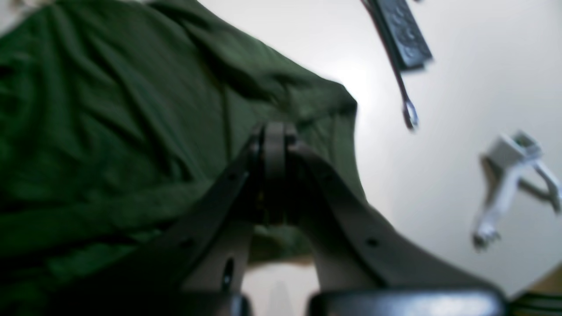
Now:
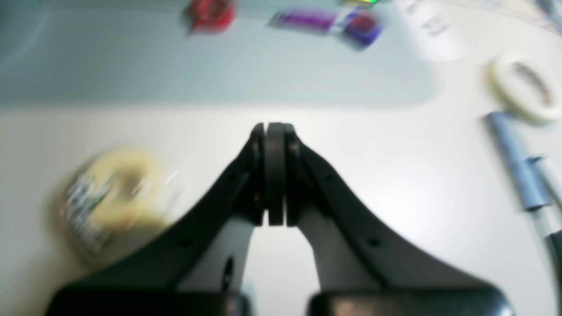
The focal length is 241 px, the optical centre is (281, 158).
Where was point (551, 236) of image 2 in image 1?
out of view
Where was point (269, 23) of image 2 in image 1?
out of view
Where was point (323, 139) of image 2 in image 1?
out of view
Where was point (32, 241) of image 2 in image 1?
out of view
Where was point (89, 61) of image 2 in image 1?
out of view
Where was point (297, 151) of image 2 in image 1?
on the gripper
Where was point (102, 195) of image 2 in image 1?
out of view
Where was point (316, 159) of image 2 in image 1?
on the gripper
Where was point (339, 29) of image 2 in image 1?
out of view
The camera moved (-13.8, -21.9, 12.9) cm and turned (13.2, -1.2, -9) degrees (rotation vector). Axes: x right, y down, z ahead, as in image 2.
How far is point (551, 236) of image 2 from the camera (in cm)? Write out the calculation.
Same point in image 1: out of view, so can't triangulate
Depth by eye ~ 23.2 cm
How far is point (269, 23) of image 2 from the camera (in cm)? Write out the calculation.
Same point in image 1: out of view, so can't triangulate
Depth by eye ~ 30.6 cm
